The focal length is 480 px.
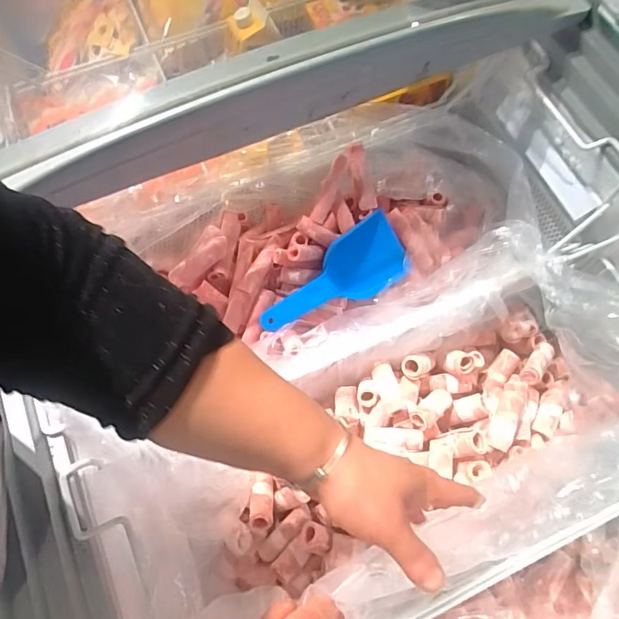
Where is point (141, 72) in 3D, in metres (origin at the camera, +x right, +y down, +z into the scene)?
(-0.260, -0.366, 0.735)

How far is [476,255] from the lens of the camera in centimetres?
61.0

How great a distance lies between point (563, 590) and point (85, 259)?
0.645 meters

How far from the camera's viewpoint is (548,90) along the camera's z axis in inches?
23.49

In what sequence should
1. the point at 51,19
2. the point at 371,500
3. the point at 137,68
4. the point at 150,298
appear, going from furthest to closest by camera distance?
the point at 51,19
the point at 137,68
the point at 371,500
the point at 150,298

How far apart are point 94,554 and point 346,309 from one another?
0.389 meters

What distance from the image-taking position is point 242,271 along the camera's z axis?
650mm

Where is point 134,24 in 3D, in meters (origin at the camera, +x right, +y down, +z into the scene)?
(-0.289, -0.471, 0.786)

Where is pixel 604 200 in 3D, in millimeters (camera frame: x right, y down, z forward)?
(347, -129, 562)

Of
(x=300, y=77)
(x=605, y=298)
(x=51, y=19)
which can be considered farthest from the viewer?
(x=51, y=19)

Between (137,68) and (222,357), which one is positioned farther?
(137,68)

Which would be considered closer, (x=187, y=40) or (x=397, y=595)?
(x=397, y=595)

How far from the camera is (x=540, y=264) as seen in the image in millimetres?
589

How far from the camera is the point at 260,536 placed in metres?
0.547

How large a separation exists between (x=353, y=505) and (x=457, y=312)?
13.10 inches

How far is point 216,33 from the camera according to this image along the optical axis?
0.766 m

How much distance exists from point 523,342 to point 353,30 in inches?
17.84

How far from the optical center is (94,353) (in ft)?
0.906

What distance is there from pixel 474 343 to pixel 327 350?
0.777ft

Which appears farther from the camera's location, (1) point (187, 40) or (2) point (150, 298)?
(1) point (187, 40)

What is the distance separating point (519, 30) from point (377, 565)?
573 millimetres

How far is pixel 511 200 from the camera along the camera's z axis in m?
0.607

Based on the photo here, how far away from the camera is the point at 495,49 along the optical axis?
0.539 meters
